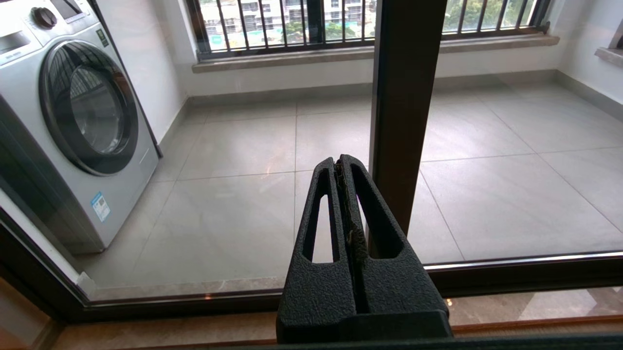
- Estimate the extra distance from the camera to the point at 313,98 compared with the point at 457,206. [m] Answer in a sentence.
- Compared with the point at 457,206, the point at 313,98 is farther from the lens by 0.73 m.
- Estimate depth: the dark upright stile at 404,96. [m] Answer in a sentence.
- The distance between the lens and the dark upright stile at 404,96 is 0.55 m.
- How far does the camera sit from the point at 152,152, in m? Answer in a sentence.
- The range from the camera to the point at 152,152 is 1.58 m.
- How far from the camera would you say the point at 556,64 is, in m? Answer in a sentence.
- Looking through the camera, the point at 556,64 is about 2.13 m away.
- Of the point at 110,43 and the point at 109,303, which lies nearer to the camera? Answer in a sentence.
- Looking at the point at 110,43 and the point at 109,303, the camera sits closer to the point at 109,303.
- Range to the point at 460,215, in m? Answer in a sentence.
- The image puts the point at 460,215 at a depth of 1.33 m.
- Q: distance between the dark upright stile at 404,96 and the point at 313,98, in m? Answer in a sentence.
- The direct distance between the dark upright stile at 404,96 and the point at 313,98 works out to 1.60 m.
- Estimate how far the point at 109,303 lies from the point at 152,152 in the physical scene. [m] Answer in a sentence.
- The real-world distance between the point at 152,152 and the point at 109,303 is approximately 0.80 m.
